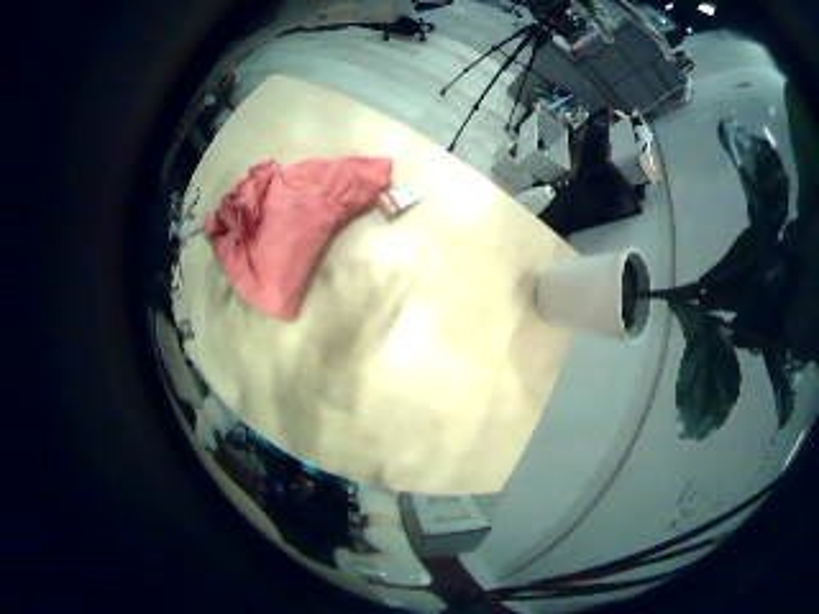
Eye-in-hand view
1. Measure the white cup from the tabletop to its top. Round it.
It stands 21 cm high.
